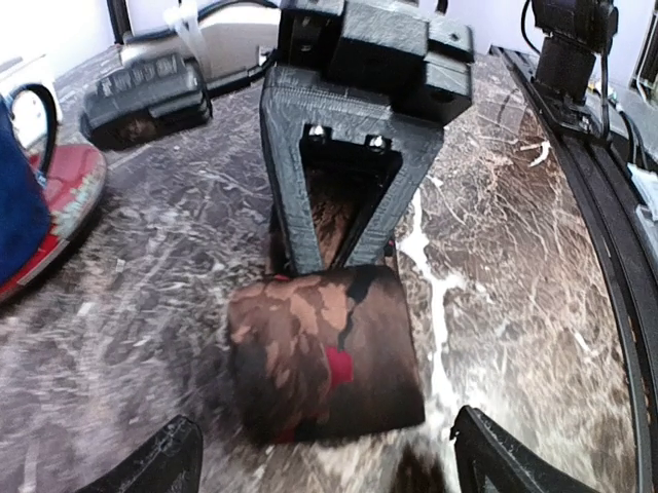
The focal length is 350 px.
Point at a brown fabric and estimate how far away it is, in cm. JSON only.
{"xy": [325, 369], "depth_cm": 7.7}
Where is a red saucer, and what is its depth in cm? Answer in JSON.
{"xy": [78, 168], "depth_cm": 20.5}
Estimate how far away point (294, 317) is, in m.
0.08
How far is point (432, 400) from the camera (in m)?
0.12
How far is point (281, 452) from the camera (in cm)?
10.5
